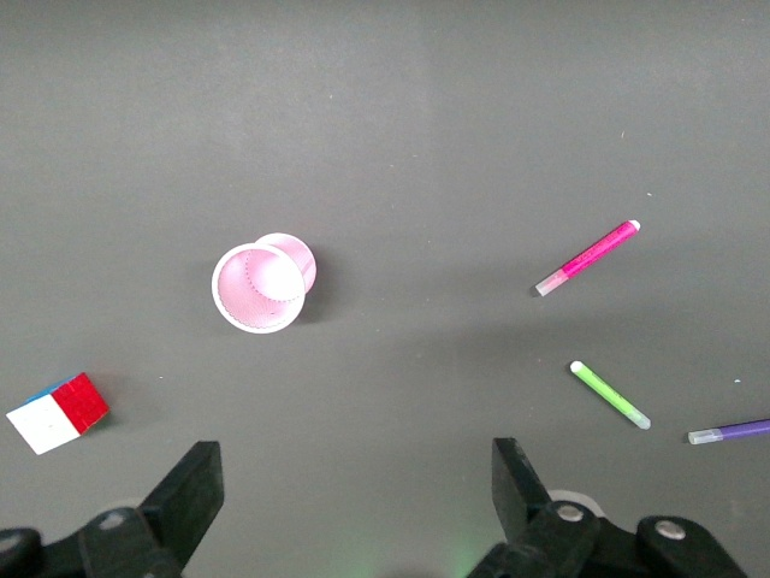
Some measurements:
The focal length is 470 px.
**To give the pink marker near (x=570, y=270) more sideways clearance from the pink cup near (x=262, y=277), which way should the pink marker near (x=570, y=270) be slid in the image, right or left?**
right

**Would pushing the pink cup near (x=262, y=277) to the right, as seen from the camera, move it toward the pink marker near (x=570, y=270)?**
yes

